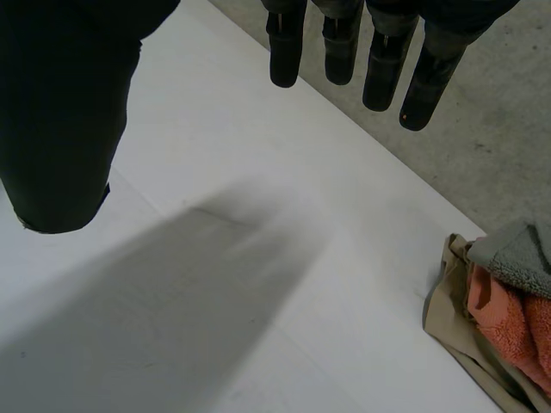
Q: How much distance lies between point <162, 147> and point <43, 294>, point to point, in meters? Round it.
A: 0.15 m or so.
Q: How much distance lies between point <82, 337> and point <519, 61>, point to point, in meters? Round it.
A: 0.68 m or so.
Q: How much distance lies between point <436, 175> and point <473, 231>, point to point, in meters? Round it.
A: 0.12 m or so.
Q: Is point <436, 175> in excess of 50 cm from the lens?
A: Yep
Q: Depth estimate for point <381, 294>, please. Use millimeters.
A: Approximately 288 mm.
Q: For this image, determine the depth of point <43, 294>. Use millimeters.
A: Somewhere near 146 mm.
